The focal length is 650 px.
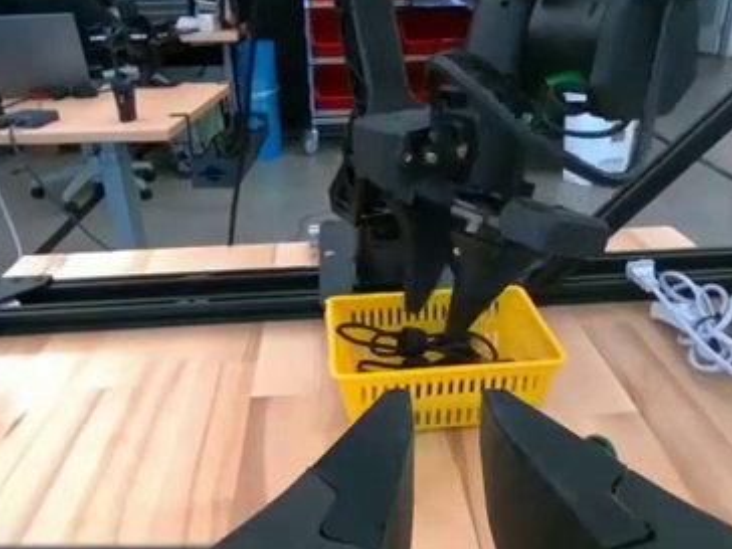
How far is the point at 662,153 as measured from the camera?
55.6 centimetres

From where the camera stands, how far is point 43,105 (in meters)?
1.997

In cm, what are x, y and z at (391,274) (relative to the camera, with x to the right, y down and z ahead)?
(2.3, 0.1, 57.1)

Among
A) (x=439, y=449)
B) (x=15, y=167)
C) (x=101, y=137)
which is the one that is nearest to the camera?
(x=439, y=449)

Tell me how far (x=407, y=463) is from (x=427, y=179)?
0.960 feet

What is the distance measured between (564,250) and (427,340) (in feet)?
0.484

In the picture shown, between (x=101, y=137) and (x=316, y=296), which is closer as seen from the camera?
(x=316, y=296)

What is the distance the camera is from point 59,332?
58.4 cm

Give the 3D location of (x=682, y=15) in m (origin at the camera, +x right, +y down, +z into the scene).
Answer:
(0.151, -0.123, 0.308)

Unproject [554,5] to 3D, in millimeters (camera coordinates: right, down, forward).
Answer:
(94, -135, 329)

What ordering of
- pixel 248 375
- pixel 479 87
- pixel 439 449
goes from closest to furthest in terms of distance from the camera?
1. pixel 479 87
2. pixel 439 449
3. pixel 248 375

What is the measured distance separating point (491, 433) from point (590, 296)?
0.547 meters

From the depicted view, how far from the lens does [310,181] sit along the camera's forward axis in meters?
3.811

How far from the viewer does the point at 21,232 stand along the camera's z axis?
122.41 inches

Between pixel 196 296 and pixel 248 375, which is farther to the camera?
pixel 196 296

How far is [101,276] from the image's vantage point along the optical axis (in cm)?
68.7

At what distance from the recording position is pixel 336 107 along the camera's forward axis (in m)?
4.550

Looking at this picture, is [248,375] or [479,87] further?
[248,375]

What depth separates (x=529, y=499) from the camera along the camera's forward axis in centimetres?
7.6

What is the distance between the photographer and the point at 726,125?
0.541m

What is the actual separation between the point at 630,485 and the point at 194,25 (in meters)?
4.296

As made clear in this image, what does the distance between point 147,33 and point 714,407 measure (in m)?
2.224

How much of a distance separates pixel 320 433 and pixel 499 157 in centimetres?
22.1
